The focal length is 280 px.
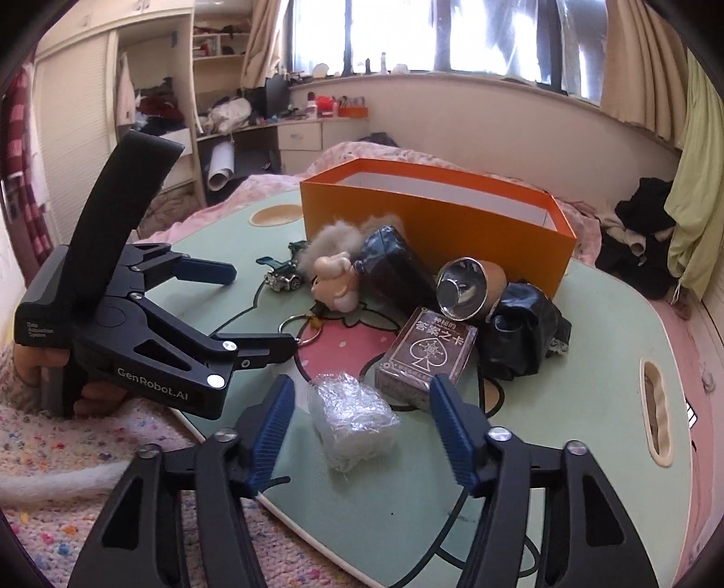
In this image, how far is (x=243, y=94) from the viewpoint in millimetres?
1495

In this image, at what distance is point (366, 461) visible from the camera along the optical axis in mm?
116

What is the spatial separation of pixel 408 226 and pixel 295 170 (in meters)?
1.559

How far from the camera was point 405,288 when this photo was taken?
15.6 centimetres

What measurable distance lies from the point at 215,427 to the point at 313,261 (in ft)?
0.417

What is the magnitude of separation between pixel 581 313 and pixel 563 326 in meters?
0.076

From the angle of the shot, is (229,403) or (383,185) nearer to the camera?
(229,403)

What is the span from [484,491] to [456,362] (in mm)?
79

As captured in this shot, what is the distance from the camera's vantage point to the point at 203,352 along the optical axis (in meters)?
0.111

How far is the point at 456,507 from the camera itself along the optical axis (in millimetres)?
96

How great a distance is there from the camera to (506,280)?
0.592ft

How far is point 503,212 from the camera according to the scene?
0.906ft

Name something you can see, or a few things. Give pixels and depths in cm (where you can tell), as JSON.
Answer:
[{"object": "black crumpled bag", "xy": [521, 335], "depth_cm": 12.7}, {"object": "card box", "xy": [430, 358], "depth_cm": 13.7}, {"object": "plastic wad", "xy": [353, 416], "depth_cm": 10.5}, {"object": "slot handle", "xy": [656, 412]}]

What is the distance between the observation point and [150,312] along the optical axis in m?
0.106

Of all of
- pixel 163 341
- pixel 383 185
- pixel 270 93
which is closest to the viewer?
pixel 163 341

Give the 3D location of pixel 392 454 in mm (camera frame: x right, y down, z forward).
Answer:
(15, 70, 118)

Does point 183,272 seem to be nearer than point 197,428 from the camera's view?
No

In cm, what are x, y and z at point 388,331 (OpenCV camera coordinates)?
(1.8, 1.6, 18.2)
